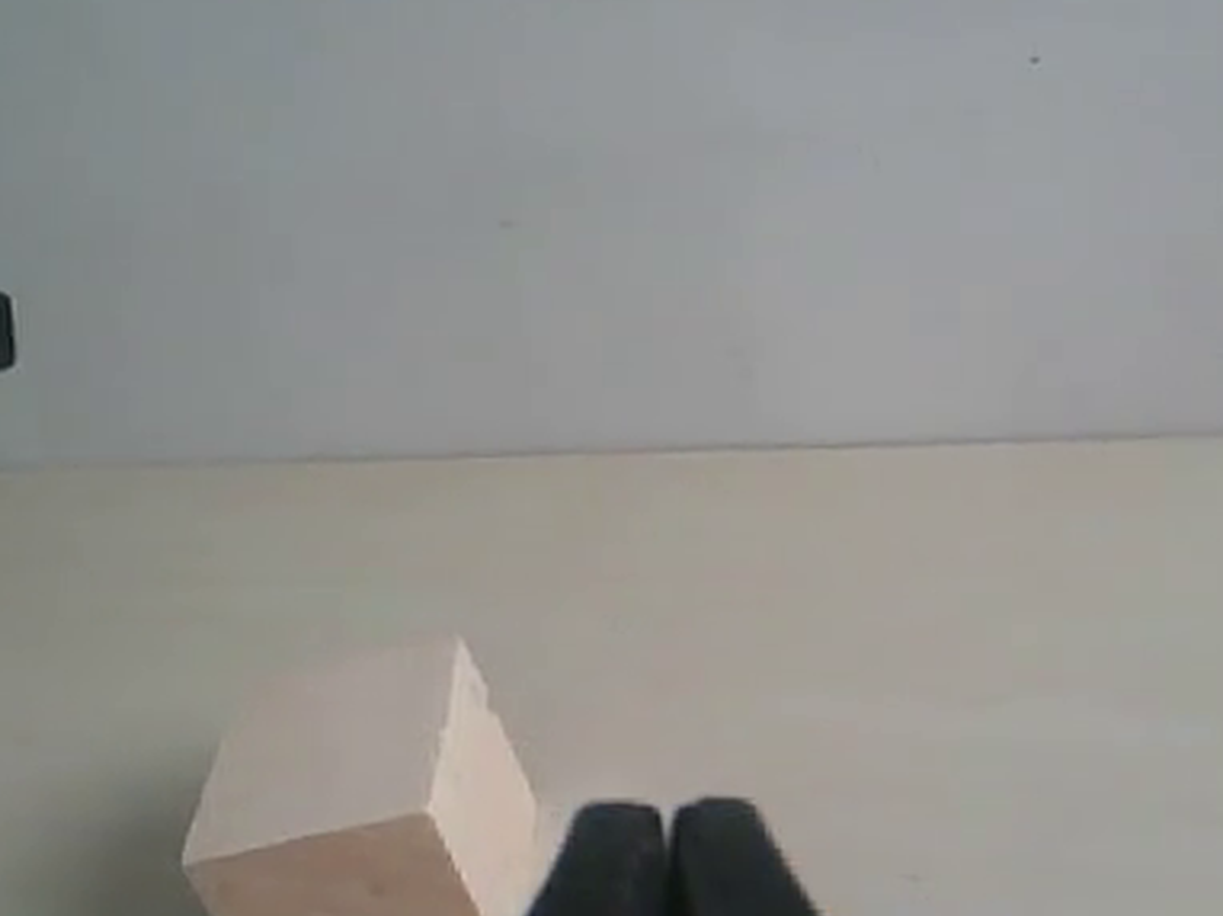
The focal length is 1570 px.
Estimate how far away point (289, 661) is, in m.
0.685
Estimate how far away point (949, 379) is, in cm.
66.8
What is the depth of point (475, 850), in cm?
48.0
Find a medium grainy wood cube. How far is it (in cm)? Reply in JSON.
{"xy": [356, 853], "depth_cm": 45.8}
